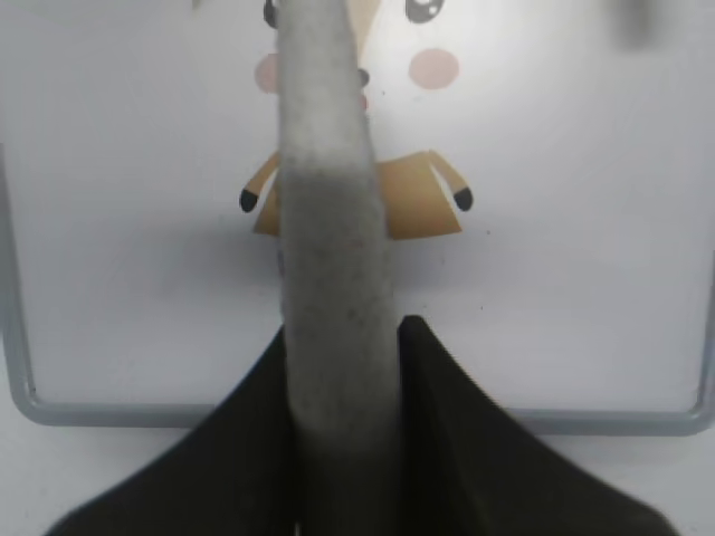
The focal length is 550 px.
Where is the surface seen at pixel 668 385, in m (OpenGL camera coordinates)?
(0.093, -0.042, -0.166)

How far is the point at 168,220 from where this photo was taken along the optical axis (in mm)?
166

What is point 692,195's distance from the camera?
15.3cm

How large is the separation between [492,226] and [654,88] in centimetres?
5.5

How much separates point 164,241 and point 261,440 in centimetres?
10.9

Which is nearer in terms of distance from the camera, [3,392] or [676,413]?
[676,413]

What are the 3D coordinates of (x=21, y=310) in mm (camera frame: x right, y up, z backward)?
(-108, -20, -176)

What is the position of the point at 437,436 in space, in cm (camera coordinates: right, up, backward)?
(1.1, -2.6, -7.5)

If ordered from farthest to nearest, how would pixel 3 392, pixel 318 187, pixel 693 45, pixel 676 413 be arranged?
pixel 3 392, pixel 676 413, pixel 693 45, pixel 318 187

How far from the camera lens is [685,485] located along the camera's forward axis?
0.579 ft

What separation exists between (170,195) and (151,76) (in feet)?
0.112

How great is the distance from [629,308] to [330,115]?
0.392 feet

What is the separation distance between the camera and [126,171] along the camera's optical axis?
16.4cm

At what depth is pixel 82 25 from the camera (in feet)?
0.511

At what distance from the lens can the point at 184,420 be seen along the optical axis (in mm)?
182

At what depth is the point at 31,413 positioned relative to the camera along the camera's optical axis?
0.183m

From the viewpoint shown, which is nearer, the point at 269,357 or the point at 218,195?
the point at 269,357

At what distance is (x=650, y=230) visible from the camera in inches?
6.14

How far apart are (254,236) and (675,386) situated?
134mm

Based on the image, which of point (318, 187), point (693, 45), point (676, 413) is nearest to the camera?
point (318, 187)

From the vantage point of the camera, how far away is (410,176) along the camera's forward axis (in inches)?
6.20

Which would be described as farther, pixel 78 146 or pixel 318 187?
pixel 78 146

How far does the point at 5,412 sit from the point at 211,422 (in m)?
0.157
